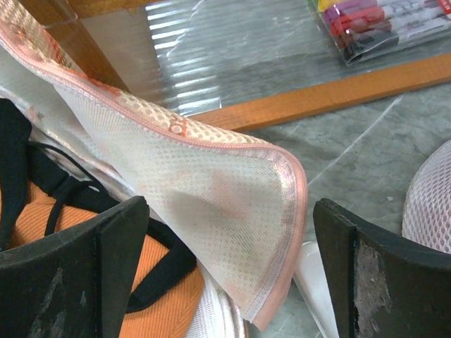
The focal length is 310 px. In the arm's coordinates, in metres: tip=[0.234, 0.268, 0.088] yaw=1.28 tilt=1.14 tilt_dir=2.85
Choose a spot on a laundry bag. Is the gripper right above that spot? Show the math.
Laundry bag: at (220, 183)
Spot straight below the gripper: (230, 206)
Error right in the image ≈ -0.004 m
Error up in the image ≈ 0.009 m
Image right, in the arm's axes = (cos(yaw), sin(yaw)) = (cos(1.28), sin(1.28)) = (0.287, 0.958)
Image up, in the arm's axes = (-sin(yaw), cos(yaw)) = (-0.958, 0.287)
Move = error right * image right + error up * image up = -0.004 * (0.287, 0.958) + 0.009 * (-0.958, 0.287) = (-0.010, -0.001) m
Goal = tip + move = (0.234, 0.268) + (-0.010, -0.001) = (0.224, 0.267) m
Distance to move = sqrt((-0.010)^2 + (-0.001)^2) = 0.010 m
Lined up (within 0.02 m)? 0.010 < 0.02, so yes
